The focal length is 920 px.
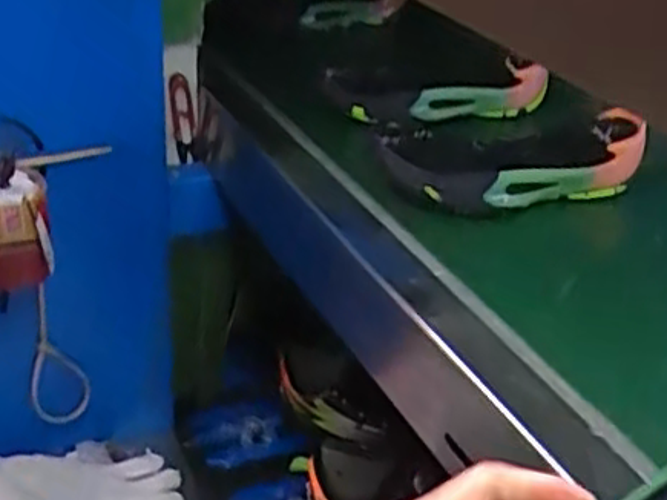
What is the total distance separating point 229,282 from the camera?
104.8cm

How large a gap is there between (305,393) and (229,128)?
34.1 cm

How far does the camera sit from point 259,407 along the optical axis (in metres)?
1.089

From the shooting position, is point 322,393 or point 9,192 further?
point 322,393

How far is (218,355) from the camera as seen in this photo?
42.85 inches

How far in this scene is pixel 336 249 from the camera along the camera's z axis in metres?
0.647

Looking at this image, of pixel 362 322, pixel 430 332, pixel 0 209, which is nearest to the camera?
pixel 430 332

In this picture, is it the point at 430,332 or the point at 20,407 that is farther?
the point at 20,407

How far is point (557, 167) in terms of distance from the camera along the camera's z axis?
26.58 inches

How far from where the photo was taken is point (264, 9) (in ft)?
3.071

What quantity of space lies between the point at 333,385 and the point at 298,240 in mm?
318

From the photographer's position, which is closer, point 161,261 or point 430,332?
point 430,332

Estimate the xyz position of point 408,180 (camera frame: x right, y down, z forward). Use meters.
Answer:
(0.056, -0.052, 0.686)

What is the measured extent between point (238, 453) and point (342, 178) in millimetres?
431

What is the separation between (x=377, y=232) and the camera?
2.203 feet

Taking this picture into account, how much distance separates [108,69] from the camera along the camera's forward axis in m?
0.777

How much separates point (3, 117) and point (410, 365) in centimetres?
43.3

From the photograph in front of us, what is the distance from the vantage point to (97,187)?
844 millimetres

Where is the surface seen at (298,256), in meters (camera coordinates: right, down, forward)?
(-0.027, 0.005, 0.712)

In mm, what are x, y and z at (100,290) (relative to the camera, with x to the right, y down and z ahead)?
(-226, 39, 892)

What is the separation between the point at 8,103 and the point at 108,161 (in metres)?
0.099

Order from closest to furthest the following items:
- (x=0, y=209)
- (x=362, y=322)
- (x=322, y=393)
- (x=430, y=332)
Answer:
(x=430, y=332), (x=362, y=322), (x=0, y=209), (x=322, y=393)

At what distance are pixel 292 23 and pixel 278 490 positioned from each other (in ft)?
1.583
